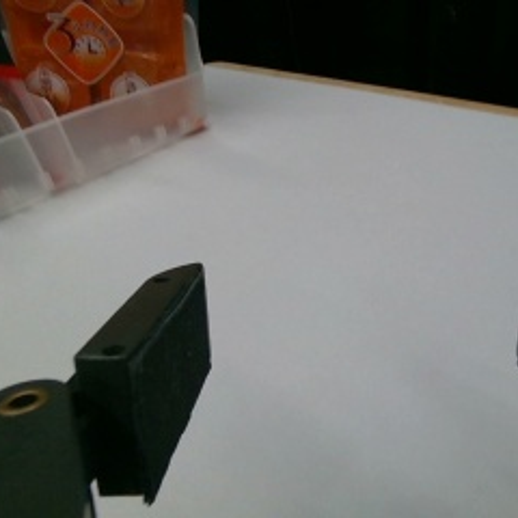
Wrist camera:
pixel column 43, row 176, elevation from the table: 19 millimetres
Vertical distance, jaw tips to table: 75 millimetres
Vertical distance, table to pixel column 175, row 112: 27 millimetres
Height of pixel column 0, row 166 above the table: 37 millimetres
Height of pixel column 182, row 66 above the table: 56 millimetres
